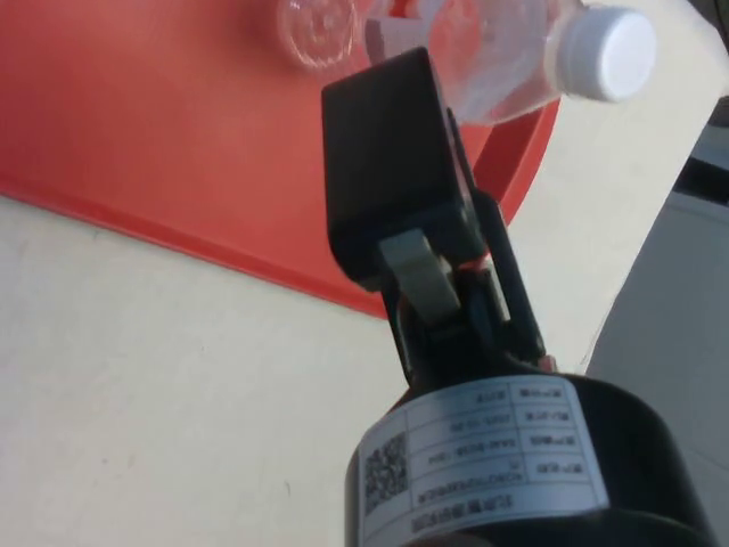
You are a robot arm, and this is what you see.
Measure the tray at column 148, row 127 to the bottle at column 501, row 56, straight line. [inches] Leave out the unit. 8.3
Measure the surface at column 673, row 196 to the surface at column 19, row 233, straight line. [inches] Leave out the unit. 48.3
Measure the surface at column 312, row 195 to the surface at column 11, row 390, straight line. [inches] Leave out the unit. 8.4
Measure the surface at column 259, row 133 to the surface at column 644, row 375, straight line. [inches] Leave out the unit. 41.9
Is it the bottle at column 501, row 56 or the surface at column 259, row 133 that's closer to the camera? bottle at column 501, row 56
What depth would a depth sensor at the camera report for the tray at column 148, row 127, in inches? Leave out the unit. 15.1
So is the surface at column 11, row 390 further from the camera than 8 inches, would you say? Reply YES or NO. YES
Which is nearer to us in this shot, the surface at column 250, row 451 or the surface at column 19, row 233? surface at column 19, row 233
